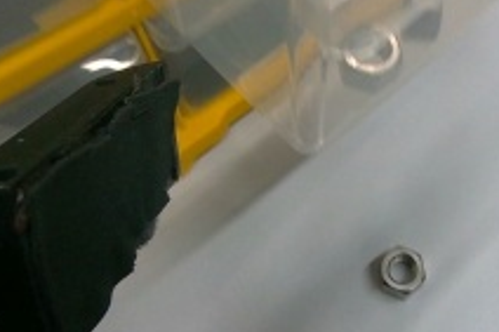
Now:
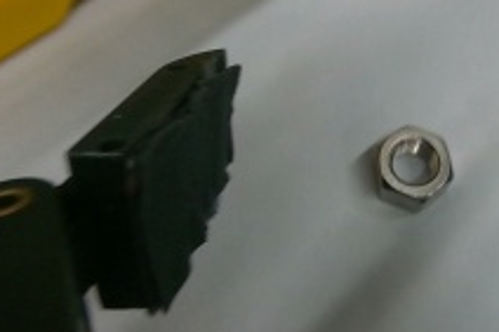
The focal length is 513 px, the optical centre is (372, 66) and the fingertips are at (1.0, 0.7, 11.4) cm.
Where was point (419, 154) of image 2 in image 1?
[405, 263]
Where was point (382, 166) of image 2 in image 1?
[383, 271]
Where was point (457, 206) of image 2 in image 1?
[429, 296]
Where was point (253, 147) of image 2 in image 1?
[297, 264]
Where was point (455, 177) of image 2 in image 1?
[427, 277]
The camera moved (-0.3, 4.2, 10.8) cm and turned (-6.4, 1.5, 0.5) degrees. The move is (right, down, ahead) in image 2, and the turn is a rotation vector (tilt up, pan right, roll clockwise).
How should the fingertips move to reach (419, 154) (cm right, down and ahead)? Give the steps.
In image 1: (405, 263)
Lens distortion: small
Without the rotation = (405, 263) rotated by (6.4, -1.5, -0.5) degrees = (392, 199)
Disparity in y = 199 - 154 = 45 px
Pixels from centre = 199 - 66 = 133 px
Depth = (focal length * move down - pixels from centre * move ahead) / disparity = (513 * 4.2 - 133 * 10.8) / 45 = (2154.6 - 1436.4) / 45 = 718.2 / 45 = 16.0 cm
Right of the camera = (x - centre x) * depth / focal length = (419 - 372) * 16.0 / 513 = 1.5 cm
Down from the camera = (y - centre y) * depth / focal length = (154 - 66) * 16.0 / 513 = 2.7 cm
From the fingertips = (right, down, depth) - fingertips = (1.5, 2.7, 16.0) - (1.0, 0.7, 11.4) = (0.5, 2.0, 4.6) cm
Between the fingers? no
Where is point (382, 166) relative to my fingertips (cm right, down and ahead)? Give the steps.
In image 1: (383, 271)
Lens distortion: small
Without the rotation = (383, 271) rotated by (6.4, -1.5, -0.5) degrees = (371, 207)
Disparity in y = 207 - 166 = 41 px
Pixels from centre = 207 - 66 = 141 px
Depth = (focal length * move down - pixels from centre * move ahead) / disparity = (513 * 4.2 - 141 * 10.8) / 41 = (2154.6 - 1522.8) / 41 = 631.8 / 41 = 15.4 cm
Right of the camera = (x - centre x) * depth / focal length = (382 - 372) * 15.4 / 513 = 0.3 cm
Down from the camera = (y - centre y) * depth / focal length = (166 - 66) * 15.4 / 513 = 3.0 cm
From the fingertips = (right, down, depth) - fingertips = (0.3, 3.0, 15.4) - (1.0, 0.7, 11.4) = (-0.7, 2.3, 4.0) cm
Between the fingers? no
